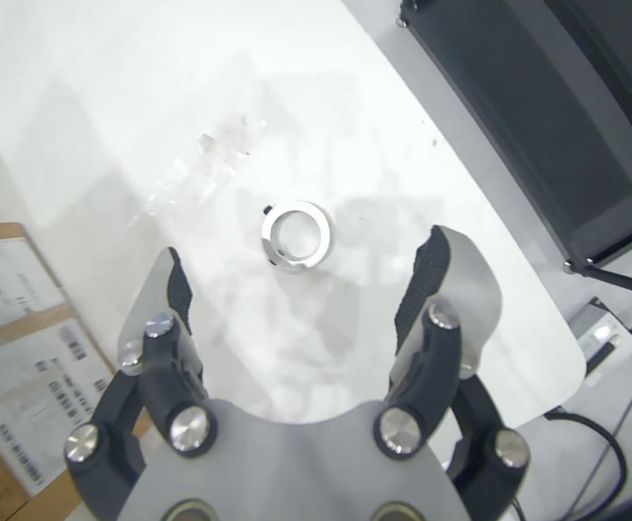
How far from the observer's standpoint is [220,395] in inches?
9.58

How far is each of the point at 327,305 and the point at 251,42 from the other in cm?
20.4

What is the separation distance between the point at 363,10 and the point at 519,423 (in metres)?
0.935

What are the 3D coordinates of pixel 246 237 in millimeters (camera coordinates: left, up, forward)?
(57, 18, 214)

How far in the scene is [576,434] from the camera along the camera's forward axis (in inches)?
30.32

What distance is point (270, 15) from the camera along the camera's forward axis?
17.9 cm

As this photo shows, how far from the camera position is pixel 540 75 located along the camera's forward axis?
23.91 inches

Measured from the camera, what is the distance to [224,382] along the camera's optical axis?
0.240 metres

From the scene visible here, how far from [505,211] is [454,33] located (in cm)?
47.1

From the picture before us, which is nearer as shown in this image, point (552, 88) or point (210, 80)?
point (210, 80)

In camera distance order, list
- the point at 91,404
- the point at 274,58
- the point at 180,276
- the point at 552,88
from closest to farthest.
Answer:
1. the point at 180,276
2. the point at 274,58
3. the point at 91,404
4. the point at 552,88

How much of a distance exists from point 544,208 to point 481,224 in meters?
0.684

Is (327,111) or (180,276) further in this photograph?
(327,111)

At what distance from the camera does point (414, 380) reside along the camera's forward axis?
0.069m

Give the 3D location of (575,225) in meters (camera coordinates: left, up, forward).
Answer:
(-0.639, 0.083, 0.659)

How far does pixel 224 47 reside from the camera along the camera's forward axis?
0.188 metres

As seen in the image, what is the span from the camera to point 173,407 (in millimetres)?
66

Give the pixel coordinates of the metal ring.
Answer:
(297, 232)

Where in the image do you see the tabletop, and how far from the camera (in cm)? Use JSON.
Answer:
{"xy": [117, 88], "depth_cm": 20.5}
